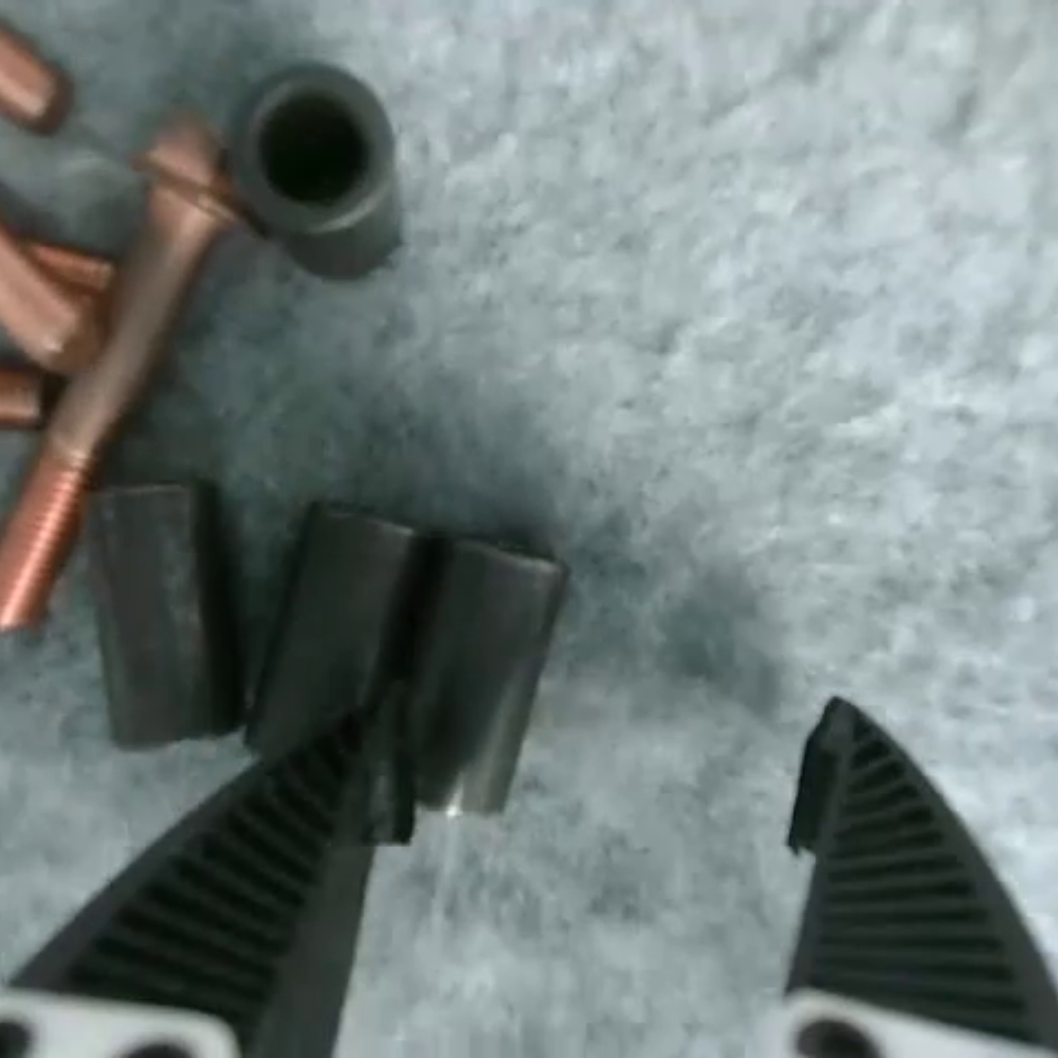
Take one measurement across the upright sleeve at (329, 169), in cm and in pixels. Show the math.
Actual size ≈ 1.8 cm
Opposite edges: (228, 179), (395, 164)
Size in pixels = √((395 - 228)² + (179 - 164)²) = 168 px
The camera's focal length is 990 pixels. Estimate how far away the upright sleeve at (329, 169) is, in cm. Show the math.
Distance = focal length · actual size / size in pixels = 990 · 1.8 / 168 = 10.6 cm
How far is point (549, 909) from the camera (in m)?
0.138
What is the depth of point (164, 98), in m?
0.139
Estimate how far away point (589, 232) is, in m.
0.135
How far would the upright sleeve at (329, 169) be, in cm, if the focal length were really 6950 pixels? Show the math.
Distance = focal length · actual size / size in pixels = 6950 · 1.8 / 168 = 74.5 cm
